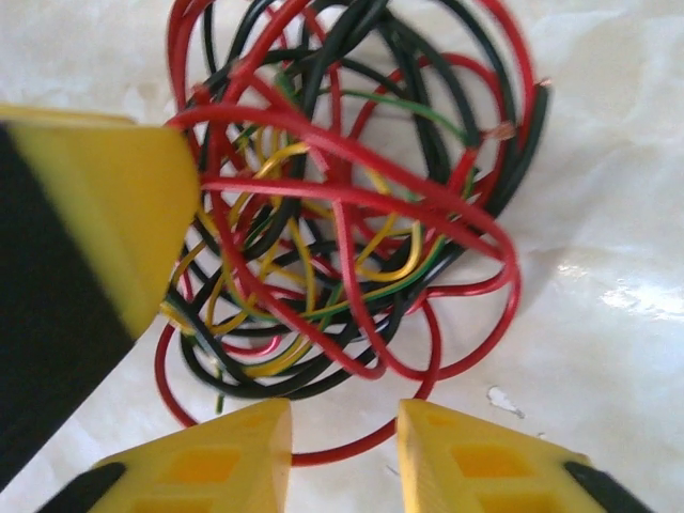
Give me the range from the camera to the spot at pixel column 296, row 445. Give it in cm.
The spot at pixel column 296, row 445 has a depth from the camera of 14.9 centimeters.
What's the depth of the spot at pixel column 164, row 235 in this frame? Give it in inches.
The spot at pixel column 164, row 235 lies at roughly 2.9 inches from the camera.
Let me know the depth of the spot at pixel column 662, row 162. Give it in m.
The spot at pixel column 662, row 162 is at a depth of 0.109 meters.
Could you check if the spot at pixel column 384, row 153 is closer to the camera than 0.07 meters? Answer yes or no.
no
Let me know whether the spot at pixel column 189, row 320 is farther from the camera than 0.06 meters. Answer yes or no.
yes
